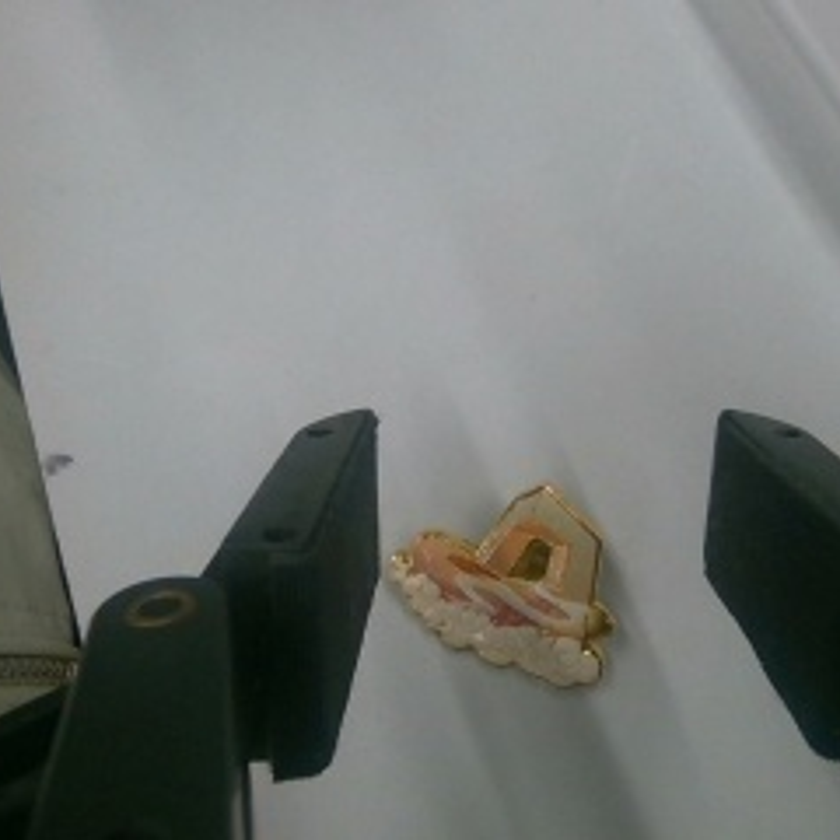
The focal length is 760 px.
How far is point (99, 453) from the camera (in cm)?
14.3
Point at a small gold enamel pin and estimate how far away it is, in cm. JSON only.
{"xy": [505, 586], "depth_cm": 12.6}
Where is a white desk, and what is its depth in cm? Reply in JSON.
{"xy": [425, 225], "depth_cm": 15.4}
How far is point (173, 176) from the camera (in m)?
0.161
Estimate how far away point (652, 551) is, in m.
0.133
